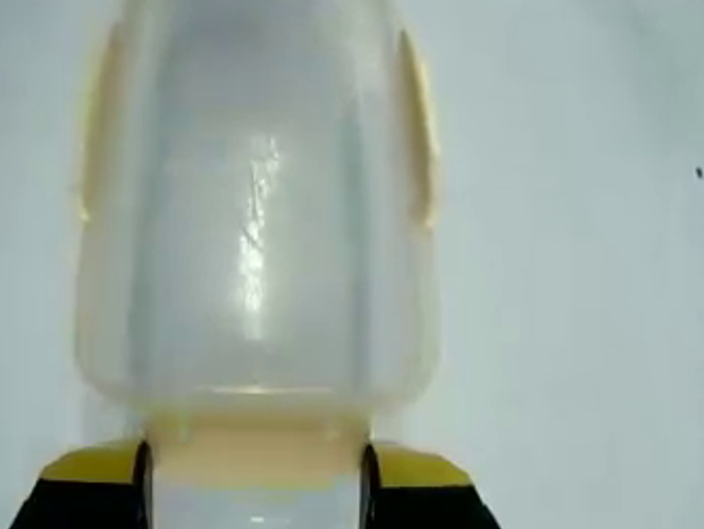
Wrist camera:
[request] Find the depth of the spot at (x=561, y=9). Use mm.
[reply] 315
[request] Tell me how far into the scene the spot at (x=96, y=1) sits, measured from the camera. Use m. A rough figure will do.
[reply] 0.22
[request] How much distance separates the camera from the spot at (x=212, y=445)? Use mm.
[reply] 111
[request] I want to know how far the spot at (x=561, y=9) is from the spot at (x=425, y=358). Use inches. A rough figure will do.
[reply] 12
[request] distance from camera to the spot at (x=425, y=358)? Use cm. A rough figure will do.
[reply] 22
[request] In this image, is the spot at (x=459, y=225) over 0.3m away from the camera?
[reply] no
